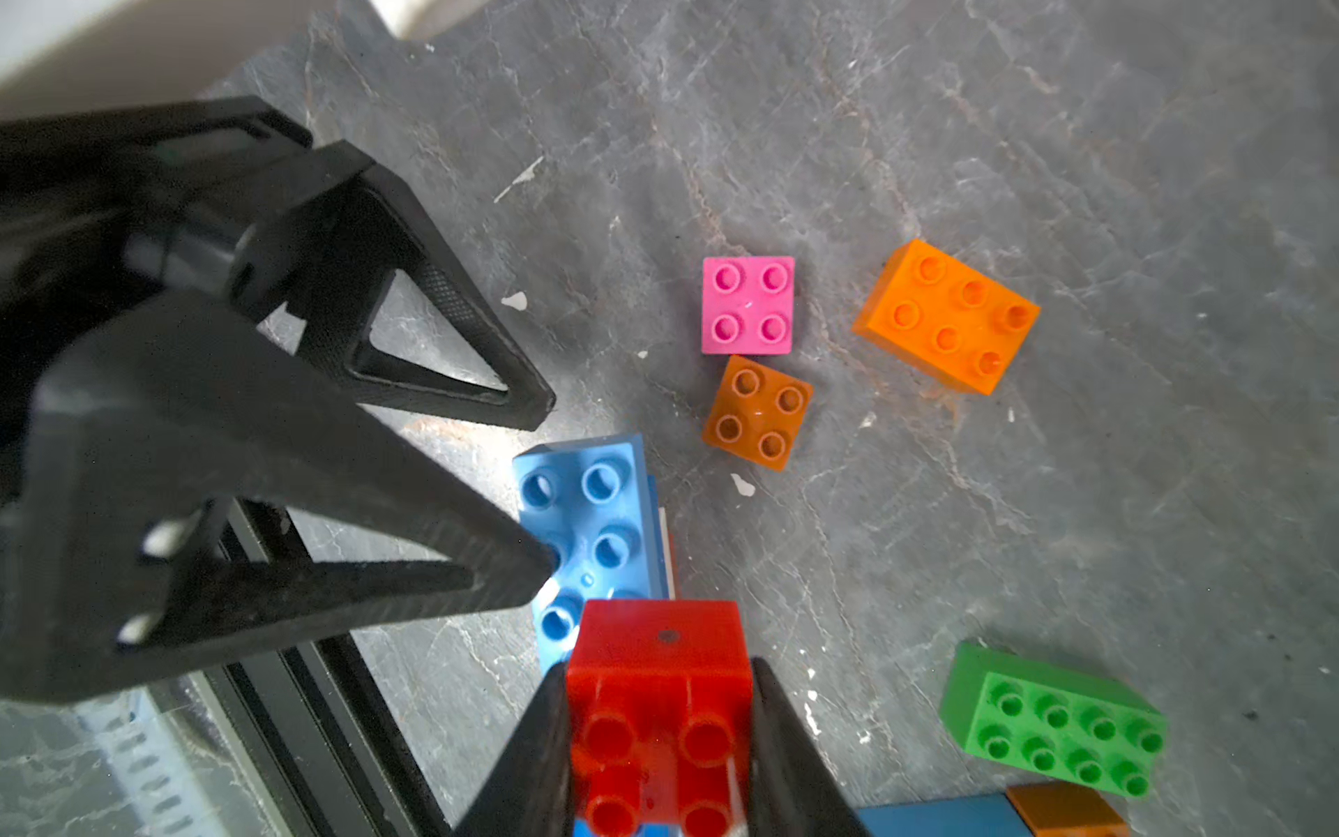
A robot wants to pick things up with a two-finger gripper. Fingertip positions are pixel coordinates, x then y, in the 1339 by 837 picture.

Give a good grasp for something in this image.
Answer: [[674, 369], [832, 361]]

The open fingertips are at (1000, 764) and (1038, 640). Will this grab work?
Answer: Yes

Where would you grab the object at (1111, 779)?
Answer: [[1018, 771], [1058, 640]]

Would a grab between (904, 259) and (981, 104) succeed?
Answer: No

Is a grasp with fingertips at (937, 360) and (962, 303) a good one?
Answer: No

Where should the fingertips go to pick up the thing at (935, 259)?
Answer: [[893, 392], [973, 249]]

